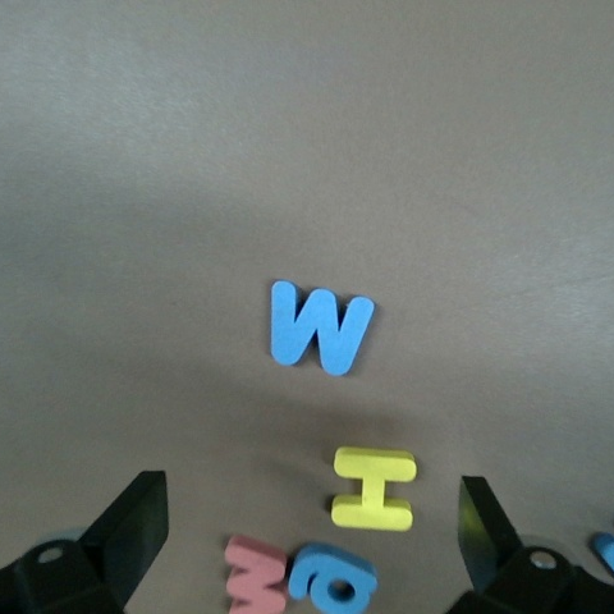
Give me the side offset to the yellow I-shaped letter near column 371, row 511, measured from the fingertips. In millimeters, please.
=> right: 20 millimeters
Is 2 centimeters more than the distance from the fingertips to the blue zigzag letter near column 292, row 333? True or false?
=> false
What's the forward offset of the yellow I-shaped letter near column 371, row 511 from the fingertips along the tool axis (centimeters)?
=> 2.7 centimeters
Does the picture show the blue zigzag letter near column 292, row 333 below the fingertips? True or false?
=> false
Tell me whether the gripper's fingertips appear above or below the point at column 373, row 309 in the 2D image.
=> below
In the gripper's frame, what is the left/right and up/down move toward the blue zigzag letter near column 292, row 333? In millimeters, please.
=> left: 10 millimeters, then up: 52 millimeters
